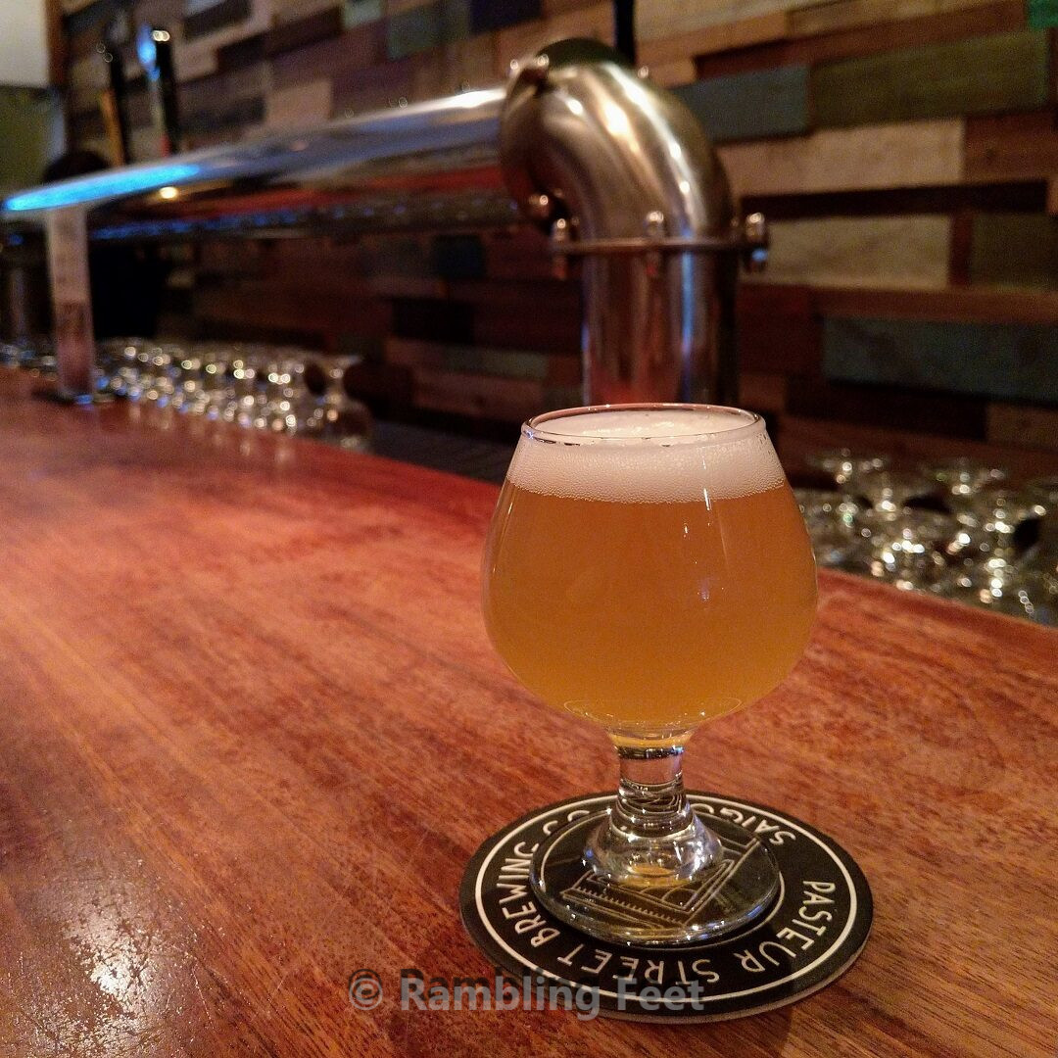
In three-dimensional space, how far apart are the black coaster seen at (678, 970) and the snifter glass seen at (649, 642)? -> 81 mm
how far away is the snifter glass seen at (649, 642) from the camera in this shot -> 435 mm
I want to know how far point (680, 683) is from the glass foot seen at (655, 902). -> 59 mm
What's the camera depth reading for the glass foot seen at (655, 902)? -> 448 mm
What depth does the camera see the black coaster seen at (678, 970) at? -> 430 mm
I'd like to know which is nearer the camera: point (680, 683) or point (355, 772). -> point (680, 683)
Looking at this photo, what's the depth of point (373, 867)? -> 472 mm
